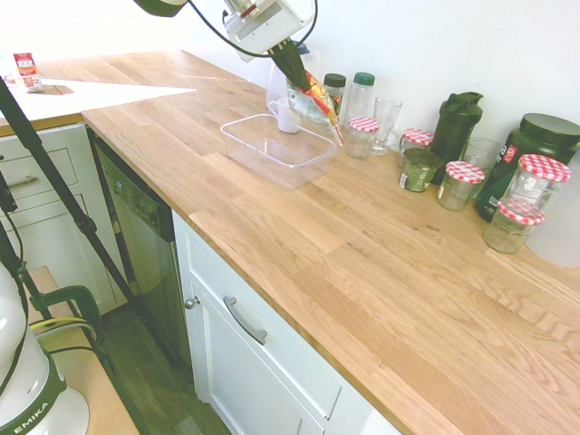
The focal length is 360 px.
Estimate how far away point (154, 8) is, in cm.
50.9
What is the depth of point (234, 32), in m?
0.659
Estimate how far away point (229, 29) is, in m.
0.661
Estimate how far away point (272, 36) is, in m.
0.608
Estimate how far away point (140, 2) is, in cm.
50.2
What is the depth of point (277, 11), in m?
0.566
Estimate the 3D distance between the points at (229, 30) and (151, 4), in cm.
18.7
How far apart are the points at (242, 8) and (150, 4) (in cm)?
15.3
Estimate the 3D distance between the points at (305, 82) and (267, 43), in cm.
9.2
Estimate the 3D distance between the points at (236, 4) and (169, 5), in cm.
11.1
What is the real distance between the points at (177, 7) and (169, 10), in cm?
1.2
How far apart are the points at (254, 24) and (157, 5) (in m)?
0.172
